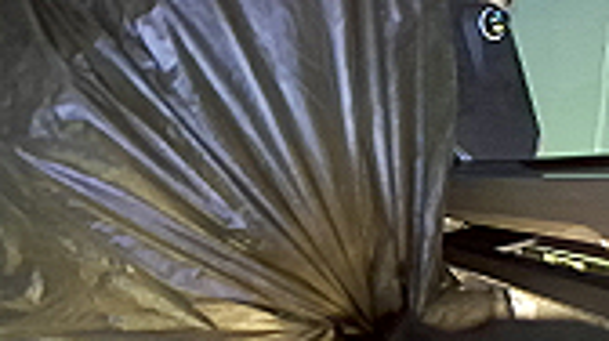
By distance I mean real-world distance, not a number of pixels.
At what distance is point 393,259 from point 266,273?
53mm

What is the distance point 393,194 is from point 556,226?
4.55 inches

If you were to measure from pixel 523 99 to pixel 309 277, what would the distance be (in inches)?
23.78

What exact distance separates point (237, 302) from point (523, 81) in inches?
25.50

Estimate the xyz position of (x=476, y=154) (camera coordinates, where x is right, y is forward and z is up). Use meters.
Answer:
(0.261, 0.498, 0.025)

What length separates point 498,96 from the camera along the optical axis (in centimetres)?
54.5

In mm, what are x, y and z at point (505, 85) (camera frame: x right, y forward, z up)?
(342, 559, 145)

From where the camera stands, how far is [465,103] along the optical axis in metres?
0.503

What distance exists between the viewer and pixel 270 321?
0.141 metres

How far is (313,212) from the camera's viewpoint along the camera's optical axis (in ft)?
0.436

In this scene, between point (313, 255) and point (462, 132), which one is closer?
point (313, 255)

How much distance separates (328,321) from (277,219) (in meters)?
0.049

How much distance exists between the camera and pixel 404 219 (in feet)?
0.452

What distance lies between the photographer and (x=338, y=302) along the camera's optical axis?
13.6cm

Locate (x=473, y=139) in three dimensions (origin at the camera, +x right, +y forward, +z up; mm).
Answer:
(256, 500, 47)

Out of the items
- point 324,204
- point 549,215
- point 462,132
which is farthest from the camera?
point 462,132

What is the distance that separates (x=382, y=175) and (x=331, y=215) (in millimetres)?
27

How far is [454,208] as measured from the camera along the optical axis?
0.238 metres

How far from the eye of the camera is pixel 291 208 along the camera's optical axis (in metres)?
0.134

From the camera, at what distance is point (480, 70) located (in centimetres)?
52.6

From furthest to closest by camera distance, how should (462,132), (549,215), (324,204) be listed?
(462,132), (549,215), (324,204)

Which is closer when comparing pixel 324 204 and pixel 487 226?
pixel 324 204

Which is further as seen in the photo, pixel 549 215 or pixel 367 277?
pixel 549 215
